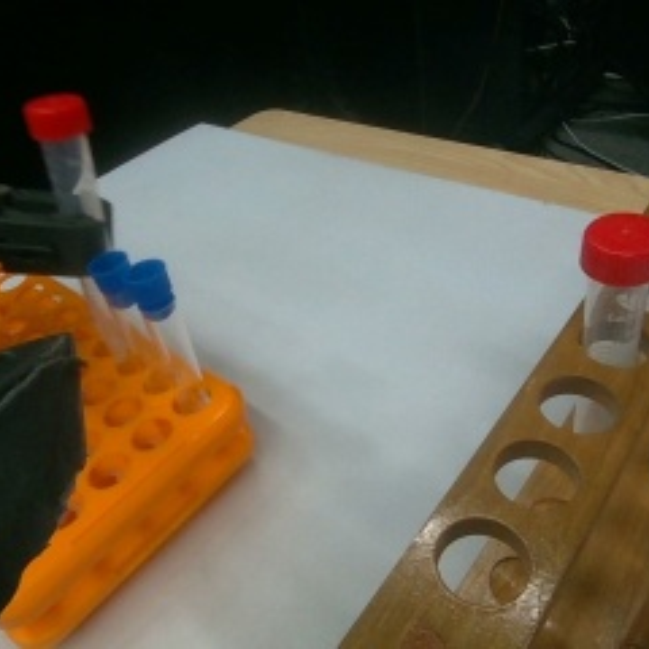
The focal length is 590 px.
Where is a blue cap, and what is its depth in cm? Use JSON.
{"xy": [147, 279], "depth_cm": 21.2}
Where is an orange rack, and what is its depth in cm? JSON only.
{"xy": [166, 452], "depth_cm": 23.6}
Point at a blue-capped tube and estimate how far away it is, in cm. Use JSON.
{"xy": [174, 369], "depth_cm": 24.4}
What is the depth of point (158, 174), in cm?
56.8
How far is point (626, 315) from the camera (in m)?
0.17
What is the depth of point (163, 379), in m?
0.28
